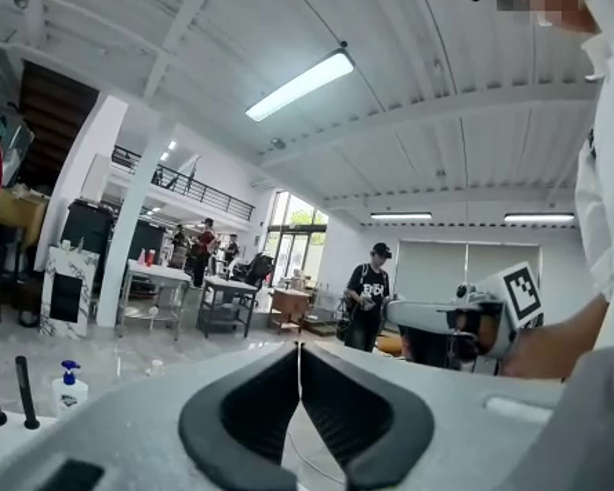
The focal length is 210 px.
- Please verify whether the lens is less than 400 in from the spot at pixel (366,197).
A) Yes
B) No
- A
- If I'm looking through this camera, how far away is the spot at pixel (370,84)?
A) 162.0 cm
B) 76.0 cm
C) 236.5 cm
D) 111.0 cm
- A
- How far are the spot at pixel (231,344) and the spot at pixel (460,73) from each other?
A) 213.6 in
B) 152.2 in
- B
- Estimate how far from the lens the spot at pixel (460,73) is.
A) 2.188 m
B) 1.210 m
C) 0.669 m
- B
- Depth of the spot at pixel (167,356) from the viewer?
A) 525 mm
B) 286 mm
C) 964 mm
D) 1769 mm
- D
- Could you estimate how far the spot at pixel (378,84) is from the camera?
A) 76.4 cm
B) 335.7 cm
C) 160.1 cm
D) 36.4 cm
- C
